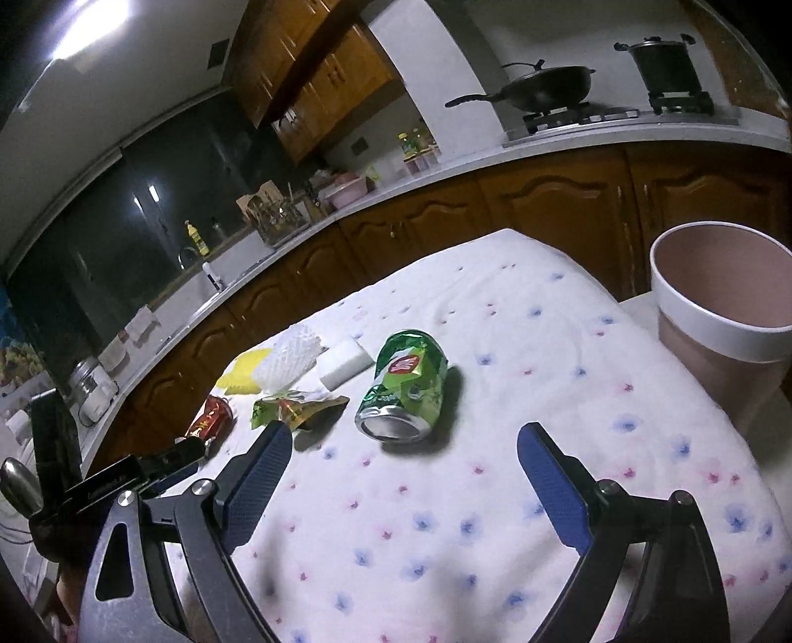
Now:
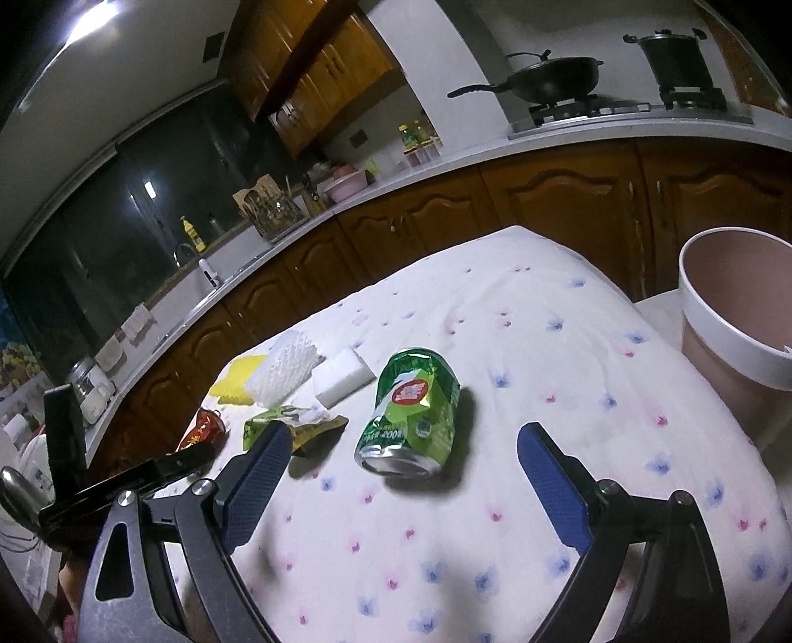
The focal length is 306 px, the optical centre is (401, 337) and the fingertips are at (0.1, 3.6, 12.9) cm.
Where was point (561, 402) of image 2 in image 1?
[537, 375]
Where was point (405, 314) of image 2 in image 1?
[402, 308]
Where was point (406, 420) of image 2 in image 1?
[400, 385]
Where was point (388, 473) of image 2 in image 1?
[384, 438]
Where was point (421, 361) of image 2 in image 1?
[414, 340]
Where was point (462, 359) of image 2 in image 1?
[452, 343]
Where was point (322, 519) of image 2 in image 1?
[324, 484]
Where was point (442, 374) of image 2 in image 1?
[431, 350]
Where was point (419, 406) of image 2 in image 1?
[411, 374]
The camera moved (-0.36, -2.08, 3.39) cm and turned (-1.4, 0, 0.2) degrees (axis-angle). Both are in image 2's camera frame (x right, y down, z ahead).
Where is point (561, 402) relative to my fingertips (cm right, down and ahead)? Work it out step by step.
In image 1: (537, 375)
Lens distortion: too large to triangulate
Depth by eye ≈ 18.2 cm
Right of the camera ≈ 10.7 cm
Down from the camera ≈ 4.4 cm
From the fingertips = (right, down, depth) - fingertips = (10.7, 4.4, 18.2) - (0.1, 3.6, 12.9) = (10.6, 0.8, 5.3) cm
Would the fingertips close on that exact spot? no
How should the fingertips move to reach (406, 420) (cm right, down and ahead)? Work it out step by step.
In image 1: (400, 385)
Lens distortion: small
Corrected for the turn = (400, 385) rotated by (1.4, 0, -0.2) degrees = (400, 377)
Disparity in y = 377 - 420 = -43 px
Pixels from centre = 377 - 337 = 40 px
Depth = (focal length * move down - pixels from centre * move ahead) / disparity = (306 * (-2.08) - 40 * 3.39) / (-43) = (-636.48 - 135.6) / (-43) = -772.08 / (-43) = 18.0 cm
Right of the camera = (x - centre x) * depth / focal length = (406 - 401) * 18.0 / 306 = 0.3 cm
Down from the camera = (y - centre y) * depth / focal length = (420 - 337) * 18.0 / 306 = 4.9 cm
From the fingertips = (right, down, depth) - fingertips = (0.3, 4.9, 18.0) - (0.1, 3.6, 12.9) = (0.2, 1.3, 5.1) cm
Would the fingertips close on that exact spot? no
